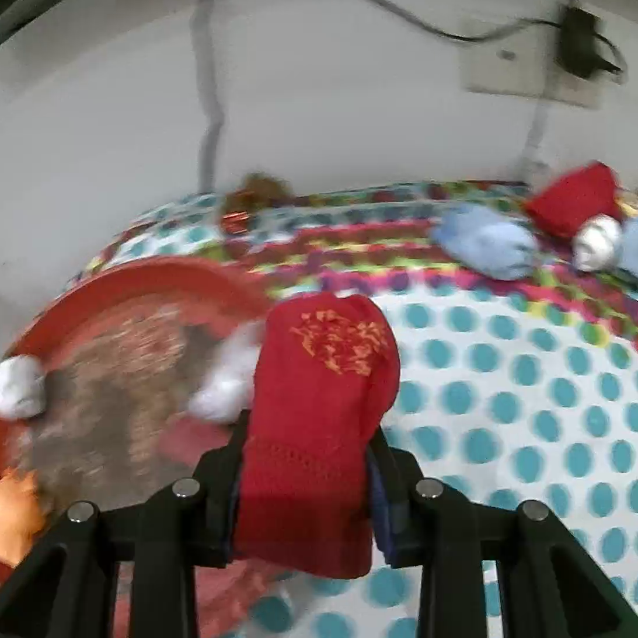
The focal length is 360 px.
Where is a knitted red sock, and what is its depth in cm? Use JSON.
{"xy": [320, 417], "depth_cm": 9.5}
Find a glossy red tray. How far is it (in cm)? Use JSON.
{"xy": [20, 341], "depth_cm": 27.6}
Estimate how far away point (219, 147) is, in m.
0.35
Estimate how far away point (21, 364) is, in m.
0.26
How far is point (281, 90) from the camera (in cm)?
29.8
